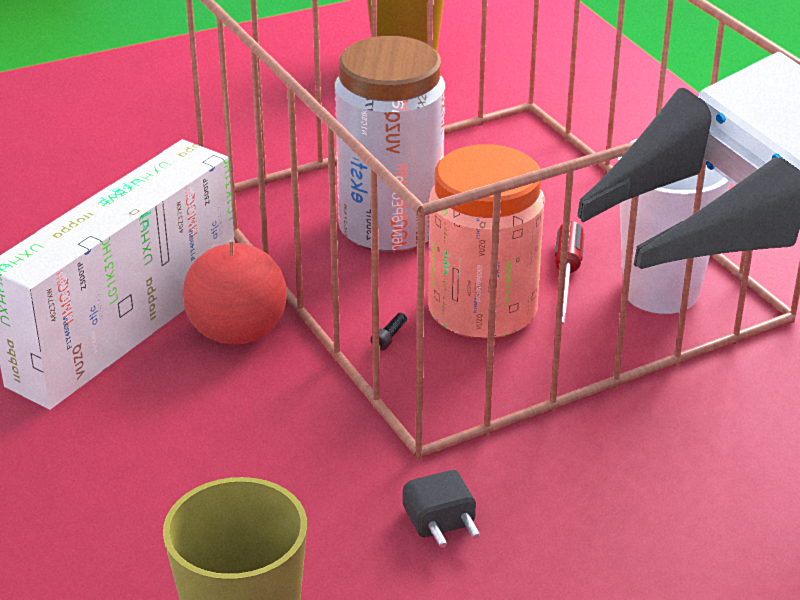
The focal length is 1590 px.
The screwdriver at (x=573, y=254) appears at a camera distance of 1052 millimeters.
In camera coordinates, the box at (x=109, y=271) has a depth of 949 millimeters.
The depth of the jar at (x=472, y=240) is 954 millimeters.
